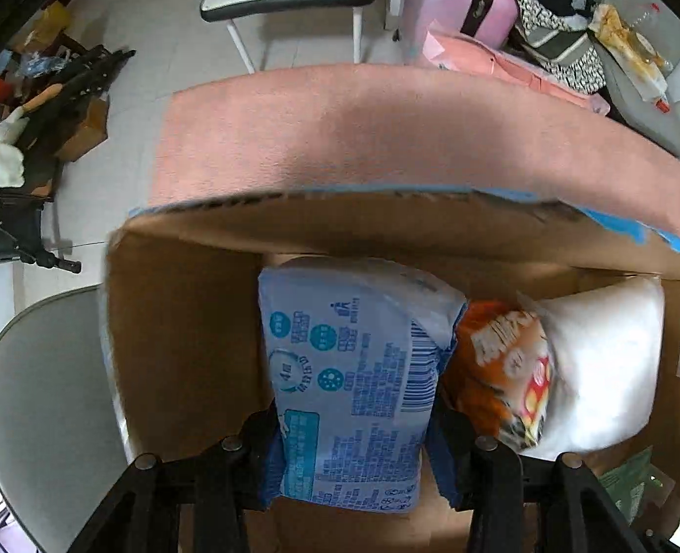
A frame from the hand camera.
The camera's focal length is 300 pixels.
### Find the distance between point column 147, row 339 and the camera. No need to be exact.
Point column 147, row 339 sits about 8 cm away.

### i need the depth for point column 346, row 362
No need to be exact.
Around 8 cm.

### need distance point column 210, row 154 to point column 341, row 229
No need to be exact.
Approximately 13 cm.

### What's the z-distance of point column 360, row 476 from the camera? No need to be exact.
Estimated at 9 cm.

